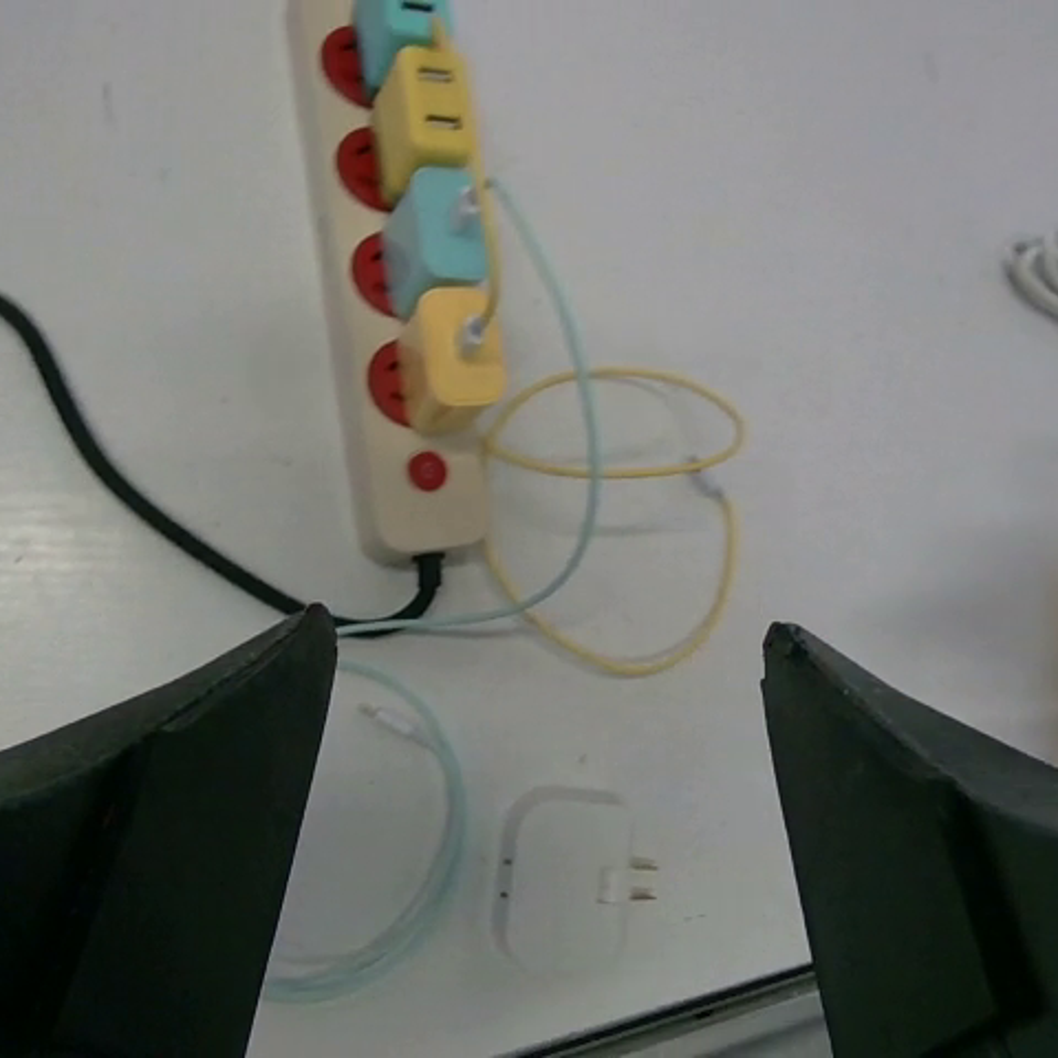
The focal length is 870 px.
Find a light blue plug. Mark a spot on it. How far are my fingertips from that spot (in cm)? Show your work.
Where the fingertips would meet: at (548, 637), depth: about 14.9 cm
Light blue plug: at (433, 236), depth: about 29.9 cm
Forward = object depth - fingertip depth = 29.9 - 14.9 = 15.0 cm
Right of the fingertips: about -4.6 cm
Down from the fingertips: about -12.1 cm
Distance = sqrt(forward^2 + right^2 + down^2) = sqrt(15.0^2 + (-4.6)^2 + (-12.1)^2) = 19.8 cm
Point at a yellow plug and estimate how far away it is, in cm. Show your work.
Pixel: (450, 364)
Edge pixels: (402, 365), (501, 352)
Apparent span = sqrt((501 - 402)^2 + (365 - 352)^2) = 100 px
Physical span: about 3.7 cm
Distance from the camera = focal length * physical span / apparent span = 870 * 3.7 / 100 = 32.2 cm
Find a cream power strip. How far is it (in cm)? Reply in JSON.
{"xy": [417, 486], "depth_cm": 33.0}
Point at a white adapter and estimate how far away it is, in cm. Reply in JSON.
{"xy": [574, 876], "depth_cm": 35.0}
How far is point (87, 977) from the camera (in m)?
0.08
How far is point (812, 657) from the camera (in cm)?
12.3
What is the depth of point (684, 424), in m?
0.43
